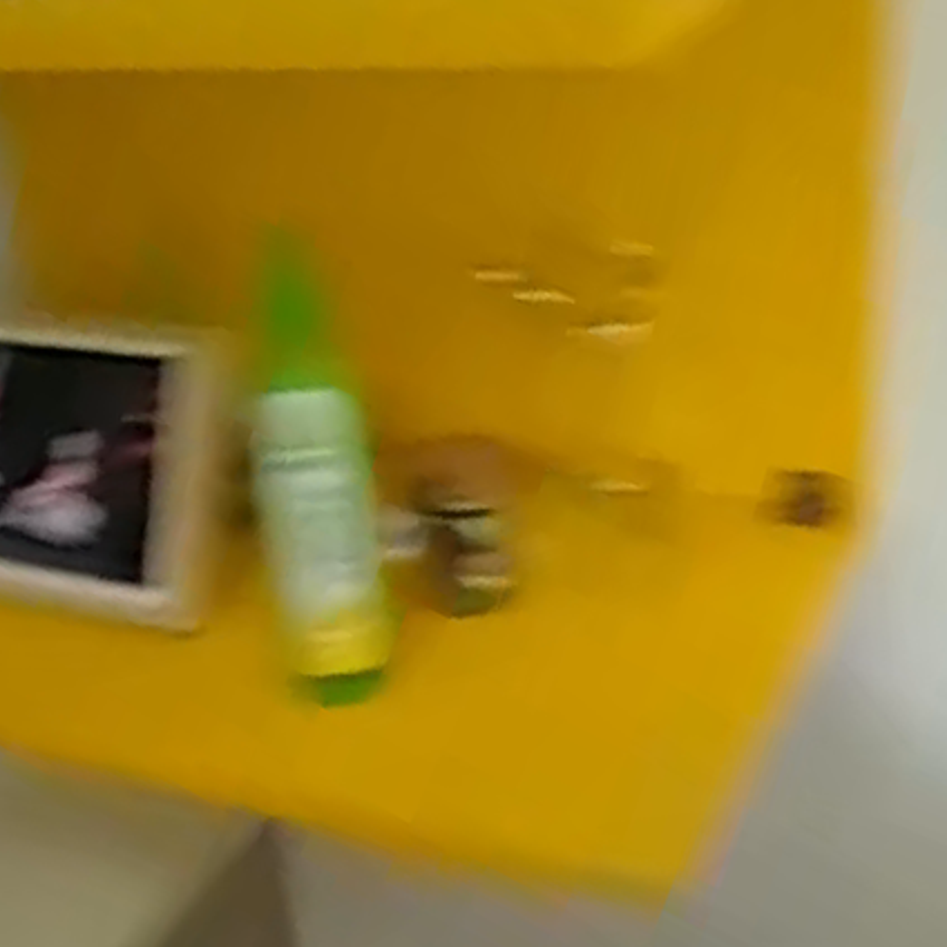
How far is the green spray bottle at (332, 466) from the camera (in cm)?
63.8
